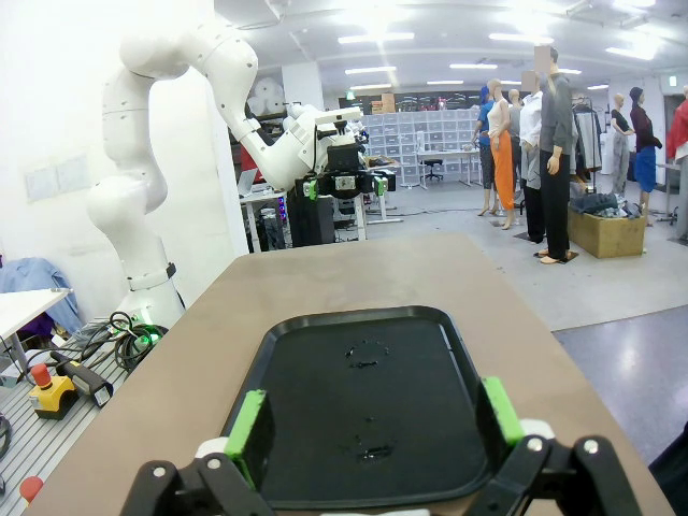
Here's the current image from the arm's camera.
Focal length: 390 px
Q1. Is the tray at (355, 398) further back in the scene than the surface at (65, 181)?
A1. No

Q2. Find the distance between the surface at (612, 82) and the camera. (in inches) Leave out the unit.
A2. 206

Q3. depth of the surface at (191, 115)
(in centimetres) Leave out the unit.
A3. 168

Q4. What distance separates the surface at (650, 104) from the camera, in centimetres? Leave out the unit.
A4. 453

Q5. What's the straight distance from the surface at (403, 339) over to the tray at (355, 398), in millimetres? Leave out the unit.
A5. 128

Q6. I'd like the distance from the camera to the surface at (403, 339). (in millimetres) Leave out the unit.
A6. 495

